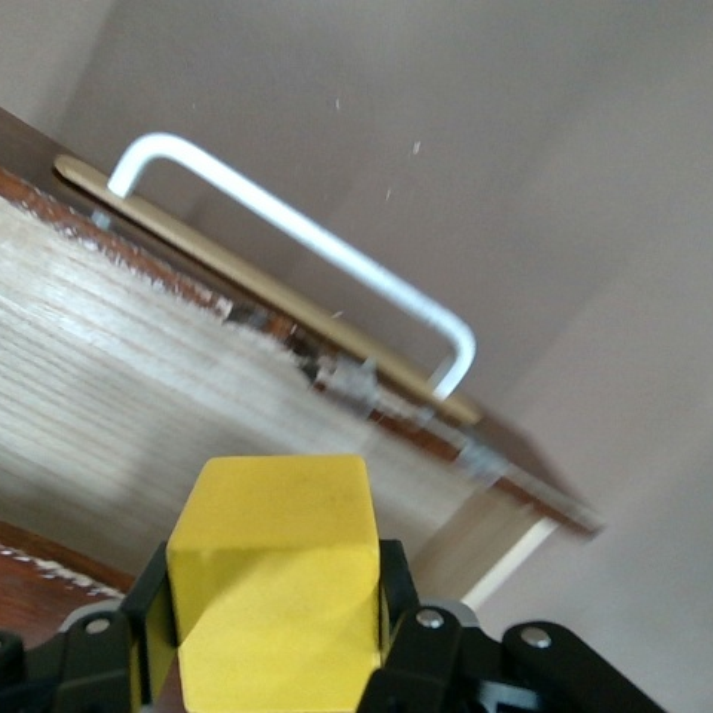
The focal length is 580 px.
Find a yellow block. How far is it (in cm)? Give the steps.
Position in the image: (275, 541)
Endpoints: (171, 584), (378, 584)
Size in pixels = 378 - 171 = 207 px
True size ≈ 4.7 cm
Distance from the camera = focal length × true size / size in pixels = 580 × 4.7 / 207 = 13.2 cm
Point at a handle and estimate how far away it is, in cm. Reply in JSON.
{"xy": [150, 147], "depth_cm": 21.1}
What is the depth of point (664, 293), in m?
0.40
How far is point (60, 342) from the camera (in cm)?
27.2
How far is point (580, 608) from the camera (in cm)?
52.9
